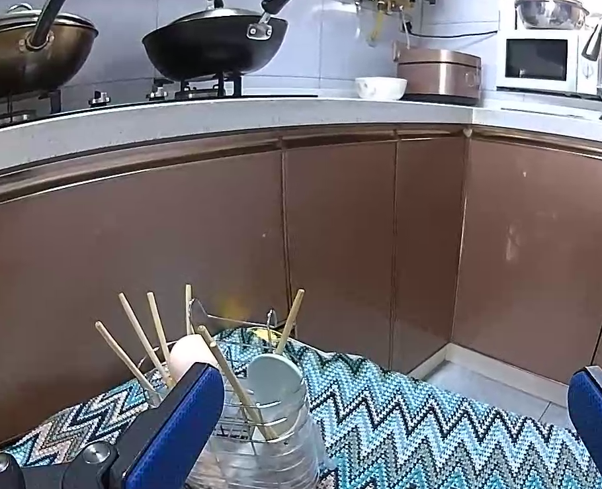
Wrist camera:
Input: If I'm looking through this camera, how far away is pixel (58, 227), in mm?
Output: roughly 435 mm
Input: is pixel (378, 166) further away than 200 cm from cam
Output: no
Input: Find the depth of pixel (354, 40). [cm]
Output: roughly 137.7 cm
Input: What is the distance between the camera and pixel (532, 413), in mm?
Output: roughly 928 mm
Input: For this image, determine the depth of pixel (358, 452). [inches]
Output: roughly 14.9 in
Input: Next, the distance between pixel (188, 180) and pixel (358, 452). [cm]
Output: roughly 39.7 cm
